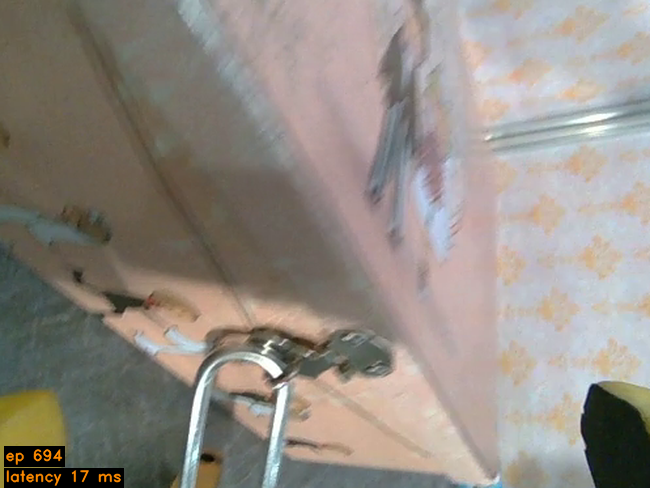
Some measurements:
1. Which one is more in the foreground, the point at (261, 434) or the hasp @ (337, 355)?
the hasp @ (337, 355)
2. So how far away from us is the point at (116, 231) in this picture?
10.3 cm
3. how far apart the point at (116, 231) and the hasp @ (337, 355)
5.7 cm
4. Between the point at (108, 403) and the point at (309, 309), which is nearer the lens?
the point at (309, 309)
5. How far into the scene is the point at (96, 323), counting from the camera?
14.4 cm
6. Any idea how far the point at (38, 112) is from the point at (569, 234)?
76.5 cm
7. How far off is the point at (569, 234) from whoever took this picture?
73.4 cm
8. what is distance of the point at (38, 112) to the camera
7.8 cm
